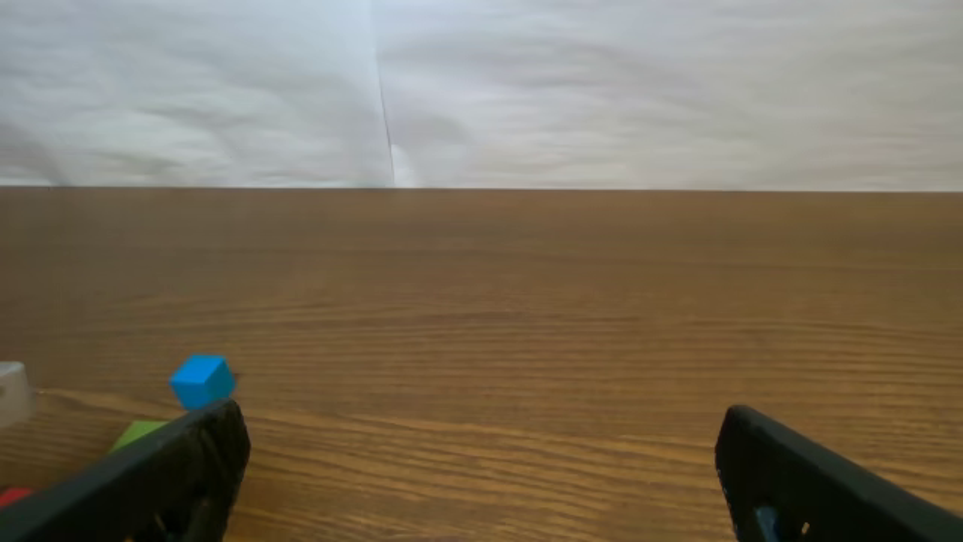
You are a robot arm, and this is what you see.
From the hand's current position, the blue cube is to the left.
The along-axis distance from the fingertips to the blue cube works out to one hundred eighty millimetres.
